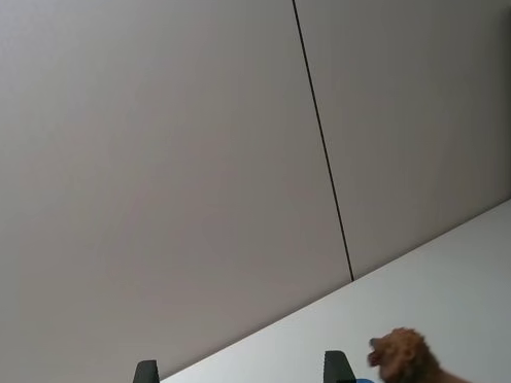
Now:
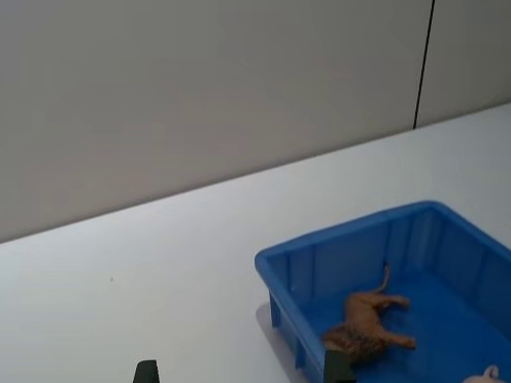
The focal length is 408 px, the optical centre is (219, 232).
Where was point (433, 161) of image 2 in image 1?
[373, 312]
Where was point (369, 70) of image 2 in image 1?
[294, 243]
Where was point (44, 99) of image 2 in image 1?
out of view
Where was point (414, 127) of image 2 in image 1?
[353, 278]
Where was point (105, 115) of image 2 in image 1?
[56, 335]
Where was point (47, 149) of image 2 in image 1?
[3, 378]
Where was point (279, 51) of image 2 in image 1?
[209, 247]
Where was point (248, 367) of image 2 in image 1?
out of view
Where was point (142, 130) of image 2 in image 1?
[94, 339]
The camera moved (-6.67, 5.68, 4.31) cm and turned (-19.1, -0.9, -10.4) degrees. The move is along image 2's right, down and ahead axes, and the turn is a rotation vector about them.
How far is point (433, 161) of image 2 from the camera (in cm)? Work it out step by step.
Same point in image 1: (373, 312)
Lens distortion: small
Without the rotation = (373, 312) rotated by (19.1, 0.9, 10.4) degrees = (373, 202)
Disparity in x = 373 - 433 = -60 px
Pixels from centre = 373 - 219 = 154 px
Depth = (focal length × move right - pixels from centre × move ahead) / disparity = (408 × (-6.67) - 154 × 4.31) / (-60) = (-2721.36 - 663.74) / (-60) = -3385.1 / (-60) = 56.4 cm
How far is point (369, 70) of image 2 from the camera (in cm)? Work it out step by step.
Same point in image 1: (294, 243)
Lens distortion: small
Without the rotation = (294, 243) rotated by (19.1, 0.9, 10.4) degrees = (313, 119)
Disparity in x = 313 - 369 = -56 px
Pixels from centre = 313 - 219 = 94 px
Depth = (focal length × move right - pixels from centre × move ahead) / disparity = (408 × (-6.67) - 94 × 4.31) / (-56) = (-2721.36 - 405.14) / (-56) = -3126.5 / (-56) = 55.8 cm
